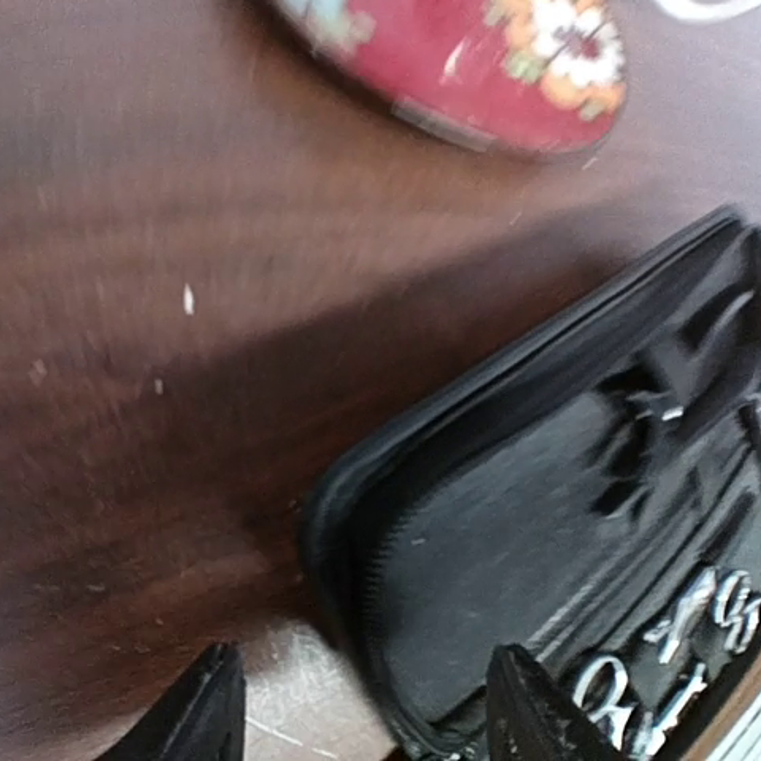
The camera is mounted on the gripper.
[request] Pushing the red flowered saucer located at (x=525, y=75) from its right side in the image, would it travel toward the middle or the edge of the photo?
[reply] the middle
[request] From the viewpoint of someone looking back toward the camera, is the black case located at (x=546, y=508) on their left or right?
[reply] left
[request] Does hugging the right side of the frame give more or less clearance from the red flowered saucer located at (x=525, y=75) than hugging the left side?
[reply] less
